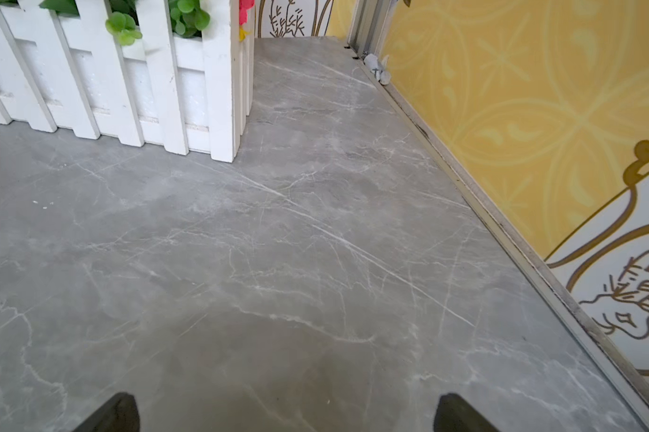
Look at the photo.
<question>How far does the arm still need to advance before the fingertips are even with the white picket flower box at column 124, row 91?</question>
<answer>0.181 metres ahead.</answer>
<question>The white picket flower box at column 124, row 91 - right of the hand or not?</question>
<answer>No.</answer>
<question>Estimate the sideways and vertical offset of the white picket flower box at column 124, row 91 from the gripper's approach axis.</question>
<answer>The gripper should go 0.115 metres to the left and 0.069 metres up.</answer>
